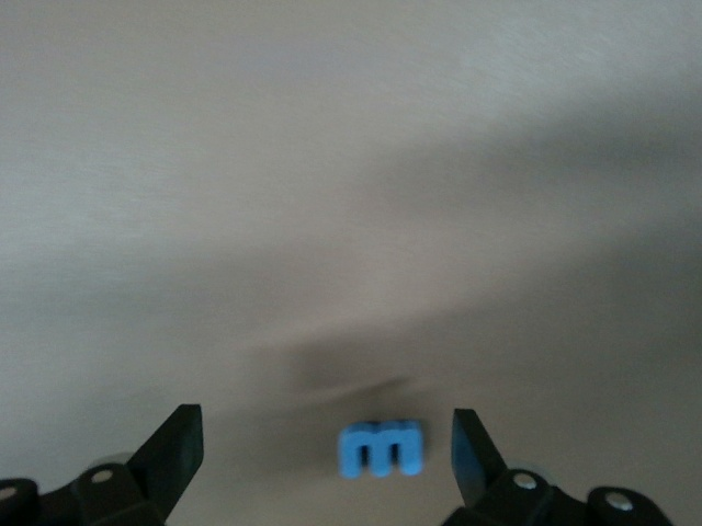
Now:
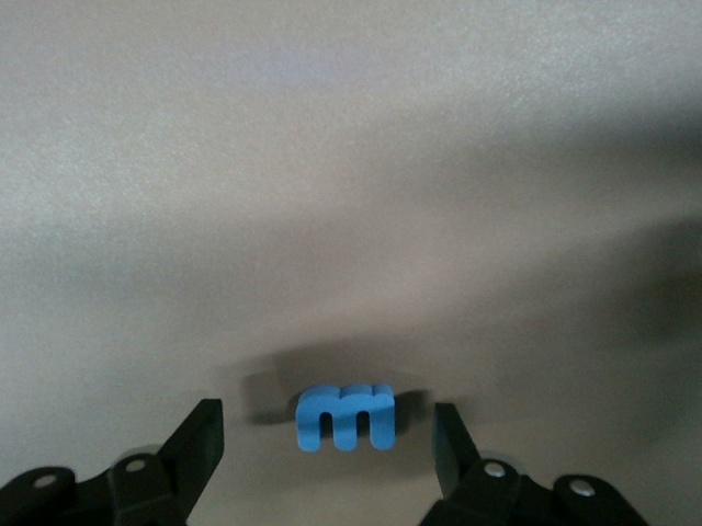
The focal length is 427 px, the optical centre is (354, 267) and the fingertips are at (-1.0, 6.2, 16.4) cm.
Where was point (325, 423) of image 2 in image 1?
[362, 454]
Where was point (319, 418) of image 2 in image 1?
[357, 450]
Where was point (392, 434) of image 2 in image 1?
[421, 460]
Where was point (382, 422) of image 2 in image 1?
[410, 450]
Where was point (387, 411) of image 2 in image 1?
[415, 441]
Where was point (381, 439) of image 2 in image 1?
[412, 465]
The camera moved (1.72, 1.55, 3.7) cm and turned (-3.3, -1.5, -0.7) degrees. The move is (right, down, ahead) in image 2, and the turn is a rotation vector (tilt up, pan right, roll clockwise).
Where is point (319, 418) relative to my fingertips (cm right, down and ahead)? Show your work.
In image 1: (357, 450)
Lens distortion: small
With the camera's turn undone = (357, 450) rotated by (3.3, 1.5, 0.7) degrees = (366, 422)
Shift in x = 366 - 319 = 47 px
Pixels from centre = 366 - 354 = 12 px
Depth = (focal length * move right - pixels from centre * move ahead) / shift = (427 * 1.72 - 12 * 3.7) / 47 = (734.44 - 44.4) / 47 = 690.04 / 47 = 14.7 cm
Right of the camera = (x - centre x) * depth / focal length = (319 - 354) * 14.7 / 427 = -1.2 cm
Down from the camera = (y - centre y) * depth / focal length = (418 - 267) * 14.7 / 427 = 5.2 cm
Offset = (right, down, depth) - fingertips = (-1.2, 5.2, 14.7) - (-1.0, 6.2, 16.4) = (-0.2, -1.0, -1.7) cm
Between the fingers? maybe
